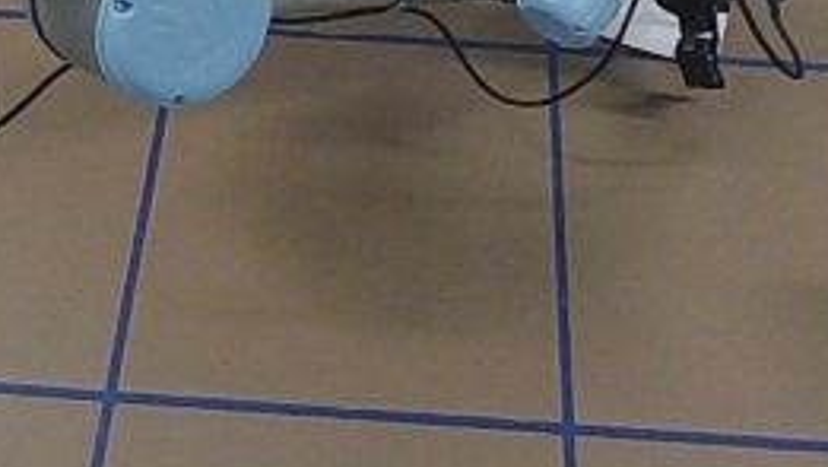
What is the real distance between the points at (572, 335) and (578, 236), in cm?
10.1
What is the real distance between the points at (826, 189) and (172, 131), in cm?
64.7
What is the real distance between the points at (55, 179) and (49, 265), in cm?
9.3
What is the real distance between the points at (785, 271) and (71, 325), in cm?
66.1
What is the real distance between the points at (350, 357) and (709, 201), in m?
0.385
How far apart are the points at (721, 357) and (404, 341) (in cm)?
28.3
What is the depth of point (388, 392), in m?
1.030
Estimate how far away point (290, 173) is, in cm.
115.1
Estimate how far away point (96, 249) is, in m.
1.107
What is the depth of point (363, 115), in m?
1.193
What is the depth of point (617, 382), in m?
1.034
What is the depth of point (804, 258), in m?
1.103
